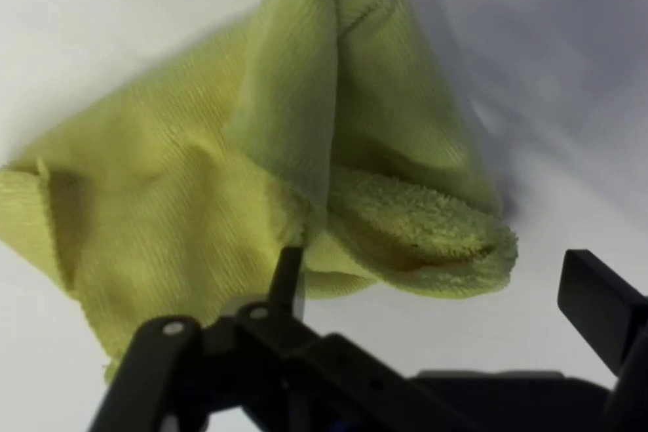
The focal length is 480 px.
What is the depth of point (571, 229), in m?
0.233
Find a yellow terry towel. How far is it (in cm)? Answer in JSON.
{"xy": [281, 142], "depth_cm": 15.5}
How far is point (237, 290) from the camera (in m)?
0.179
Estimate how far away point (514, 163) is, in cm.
21.5
